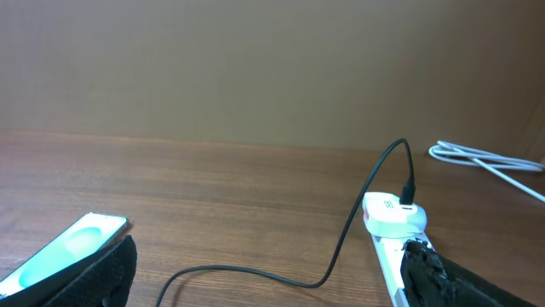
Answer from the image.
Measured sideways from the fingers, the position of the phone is 23.2cm to the left.
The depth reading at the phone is 35.4cm.
